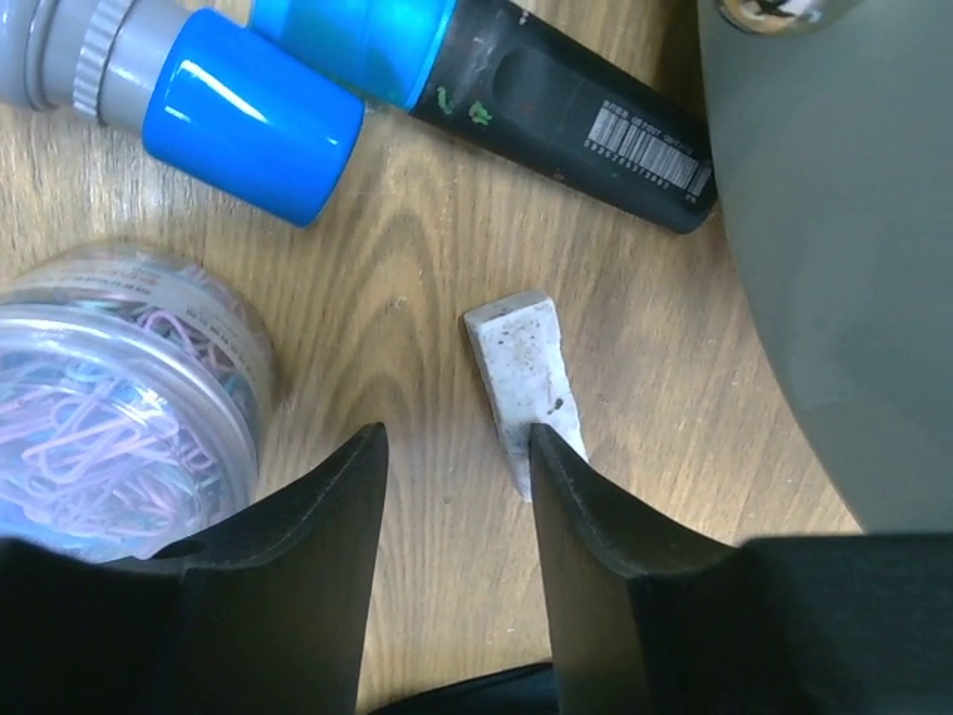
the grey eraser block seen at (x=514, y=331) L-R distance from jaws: Right: 0.014 m
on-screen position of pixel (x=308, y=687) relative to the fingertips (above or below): Below
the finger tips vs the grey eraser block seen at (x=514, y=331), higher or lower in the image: Lower
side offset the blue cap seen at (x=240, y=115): Left: 0.033 m
